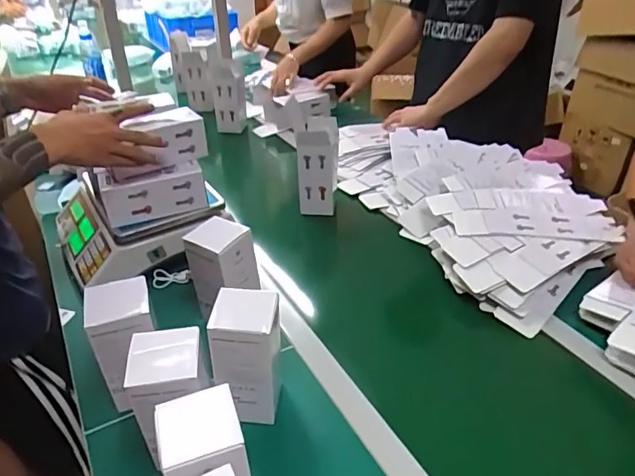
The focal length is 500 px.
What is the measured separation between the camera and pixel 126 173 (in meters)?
0.765

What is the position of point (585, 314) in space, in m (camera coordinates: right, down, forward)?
(0.410, 0.118, 0.763)

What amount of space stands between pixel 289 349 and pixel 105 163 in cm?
38.6

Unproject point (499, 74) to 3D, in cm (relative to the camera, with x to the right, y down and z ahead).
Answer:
(42.4, -38.1, 115.9)

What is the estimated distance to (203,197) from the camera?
85.1cm

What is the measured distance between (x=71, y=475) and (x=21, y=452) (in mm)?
97

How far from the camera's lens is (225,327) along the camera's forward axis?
0.545 metres

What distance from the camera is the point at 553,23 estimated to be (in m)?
1.158

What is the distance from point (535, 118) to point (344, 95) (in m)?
0.544

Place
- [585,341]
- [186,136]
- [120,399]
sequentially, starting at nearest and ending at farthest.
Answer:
[120,399] → [585,341] → [186,136]

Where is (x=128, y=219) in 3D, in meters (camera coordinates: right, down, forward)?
(-0.310, -0.031, 0.818)

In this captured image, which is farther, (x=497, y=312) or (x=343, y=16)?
(x=343, y=16)

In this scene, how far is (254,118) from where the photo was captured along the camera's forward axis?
1483 mm

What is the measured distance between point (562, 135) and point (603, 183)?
0.312m

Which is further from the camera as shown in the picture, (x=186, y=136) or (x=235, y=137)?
(x=235, y=137)

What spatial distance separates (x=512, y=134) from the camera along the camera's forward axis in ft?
4.418

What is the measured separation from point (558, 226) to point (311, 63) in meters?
0.987

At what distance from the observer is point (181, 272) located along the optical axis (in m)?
0.868

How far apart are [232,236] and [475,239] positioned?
0.425 meters

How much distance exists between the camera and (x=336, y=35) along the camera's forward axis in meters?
1.576

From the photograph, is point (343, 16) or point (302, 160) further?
point (343, 16)

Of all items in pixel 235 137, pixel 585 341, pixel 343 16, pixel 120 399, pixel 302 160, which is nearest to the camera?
pixel 120 399

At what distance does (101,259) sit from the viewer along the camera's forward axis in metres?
0.825
